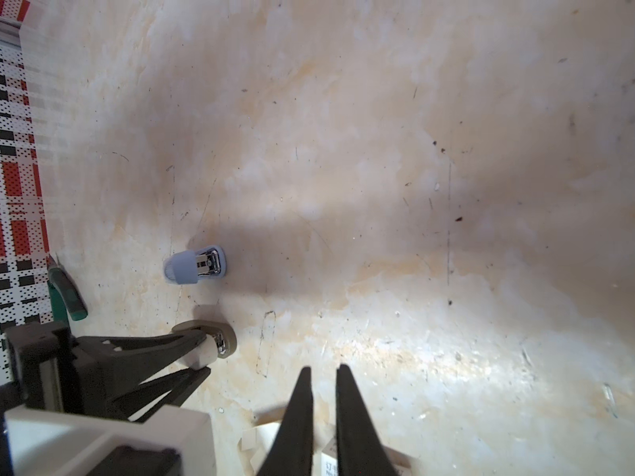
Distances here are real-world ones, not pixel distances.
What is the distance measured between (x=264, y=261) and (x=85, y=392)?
0.120m

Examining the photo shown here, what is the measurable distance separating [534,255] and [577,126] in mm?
51

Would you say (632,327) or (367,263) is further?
(367,263)

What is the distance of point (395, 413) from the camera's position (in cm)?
16.1

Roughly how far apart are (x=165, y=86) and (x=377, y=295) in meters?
0.278

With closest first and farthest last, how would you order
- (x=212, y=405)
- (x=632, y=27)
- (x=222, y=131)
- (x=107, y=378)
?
(x=632, y=27) → (x=107, y=378) → (x=222, y=131) → (x=212, y=405)

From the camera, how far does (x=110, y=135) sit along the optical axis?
349 mm

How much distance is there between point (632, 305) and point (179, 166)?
0.319 m

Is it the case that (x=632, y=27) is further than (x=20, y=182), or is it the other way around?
(x=20, y=182)

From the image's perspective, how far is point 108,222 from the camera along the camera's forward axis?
0.376 meters

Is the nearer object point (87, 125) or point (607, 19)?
point (607, 19)

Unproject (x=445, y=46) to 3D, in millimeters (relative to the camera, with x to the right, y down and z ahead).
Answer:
(62, -88, 127)

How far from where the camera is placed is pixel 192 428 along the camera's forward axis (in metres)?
0.110

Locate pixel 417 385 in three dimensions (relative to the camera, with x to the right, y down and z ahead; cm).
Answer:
(5.7, 7.8, 15.2)

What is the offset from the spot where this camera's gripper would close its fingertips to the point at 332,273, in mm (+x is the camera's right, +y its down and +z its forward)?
(10, -27, 81)

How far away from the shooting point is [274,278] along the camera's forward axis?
206mm

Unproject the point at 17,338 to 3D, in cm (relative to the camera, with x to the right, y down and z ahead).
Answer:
(-15.1, 4.7, 13.7)

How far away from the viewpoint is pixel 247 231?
8.63 inches

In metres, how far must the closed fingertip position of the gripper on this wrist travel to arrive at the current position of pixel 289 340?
0.113

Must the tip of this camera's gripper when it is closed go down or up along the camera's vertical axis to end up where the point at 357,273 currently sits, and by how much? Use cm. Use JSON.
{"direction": "up", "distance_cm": 2.8}

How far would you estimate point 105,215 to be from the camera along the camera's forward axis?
1.248 feet

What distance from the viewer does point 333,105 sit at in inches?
6.47

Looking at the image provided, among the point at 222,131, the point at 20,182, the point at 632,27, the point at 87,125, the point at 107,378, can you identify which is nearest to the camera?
the point at 632,27

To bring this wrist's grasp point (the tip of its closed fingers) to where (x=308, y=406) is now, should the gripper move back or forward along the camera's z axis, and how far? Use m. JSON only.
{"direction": "back", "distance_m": 0.021}

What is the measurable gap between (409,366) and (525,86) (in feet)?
0.464

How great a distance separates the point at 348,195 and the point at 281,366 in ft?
0.447

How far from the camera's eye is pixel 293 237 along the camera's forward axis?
19.2 cm
